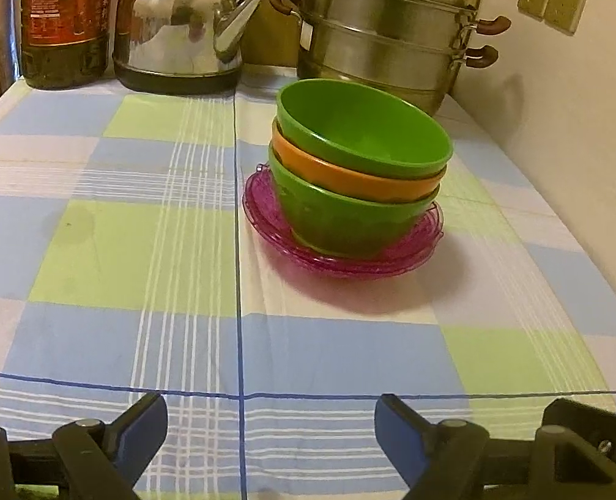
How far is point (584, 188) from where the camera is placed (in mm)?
574

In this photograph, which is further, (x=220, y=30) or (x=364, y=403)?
(x=220, y=30)

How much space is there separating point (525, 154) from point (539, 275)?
0.317 metres

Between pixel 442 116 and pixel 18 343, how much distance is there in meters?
0.788

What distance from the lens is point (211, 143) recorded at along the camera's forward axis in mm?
586

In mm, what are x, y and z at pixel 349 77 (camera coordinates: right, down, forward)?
(66, -263, 661)

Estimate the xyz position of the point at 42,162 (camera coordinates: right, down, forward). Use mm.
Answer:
(-320, -114, 482)

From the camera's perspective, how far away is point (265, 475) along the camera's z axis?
0.854 ft

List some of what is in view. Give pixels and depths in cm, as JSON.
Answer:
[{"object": "bowls", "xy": [356, 166], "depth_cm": 32.3}, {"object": "oil bottle", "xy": [67, 0], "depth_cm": 56.1}, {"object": "plates", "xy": [344, 264], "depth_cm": 37.5}]

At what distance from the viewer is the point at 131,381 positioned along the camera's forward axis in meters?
0.293

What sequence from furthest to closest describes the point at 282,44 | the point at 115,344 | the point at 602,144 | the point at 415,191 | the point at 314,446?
1. the point at 282,44
2. the point at 602,144
3. the point at 415,191
4. the point at 115,344
5. the point at 314,446

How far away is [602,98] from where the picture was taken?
0.531 metres

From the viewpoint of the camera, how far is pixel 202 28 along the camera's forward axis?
0.636 meters

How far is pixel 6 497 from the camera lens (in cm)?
5.4

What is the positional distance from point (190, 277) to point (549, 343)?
350 mm

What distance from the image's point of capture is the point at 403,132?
42.2 cm

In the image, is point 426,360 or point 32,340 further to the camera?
point 426,360

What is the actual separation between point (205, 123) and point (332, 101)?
26.6 cm
